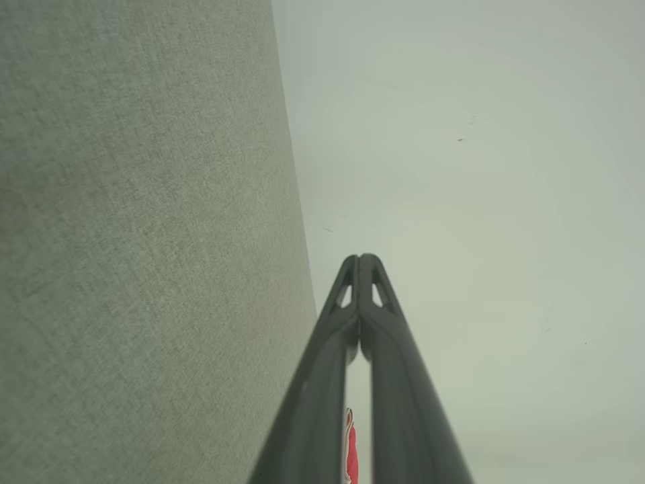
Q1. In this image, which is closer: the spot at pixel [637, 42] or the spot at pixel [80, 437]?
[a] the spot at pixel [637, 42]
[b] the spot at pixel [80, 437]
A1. b

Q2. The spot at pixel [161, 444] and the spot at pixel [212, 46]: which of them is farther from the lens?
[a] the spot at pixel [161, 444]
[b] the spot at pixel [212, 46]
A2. b

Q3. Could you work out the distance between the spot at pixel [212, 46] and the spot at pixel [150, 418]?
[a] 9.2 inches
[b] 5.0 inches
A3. a

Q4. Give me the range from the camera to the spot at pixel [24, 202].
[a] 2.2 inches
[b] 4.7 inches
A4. b

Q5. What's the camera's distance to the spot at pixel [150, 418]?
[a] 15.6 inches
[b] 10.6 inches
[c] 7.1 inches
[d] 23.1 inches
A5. c

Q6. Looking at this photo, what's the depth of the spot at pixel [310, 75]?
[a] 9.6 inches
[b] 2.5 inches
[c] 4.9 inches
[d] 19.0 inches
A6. d

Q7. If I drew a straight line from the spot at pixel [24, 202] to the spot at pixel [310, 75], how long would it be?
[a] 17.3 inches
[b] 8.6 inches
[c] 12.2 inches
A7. a

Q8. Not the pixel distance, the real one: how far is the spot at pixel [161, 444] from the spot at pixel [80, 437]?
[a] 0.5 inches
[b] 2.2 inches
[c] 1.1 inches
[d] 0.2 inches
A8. b

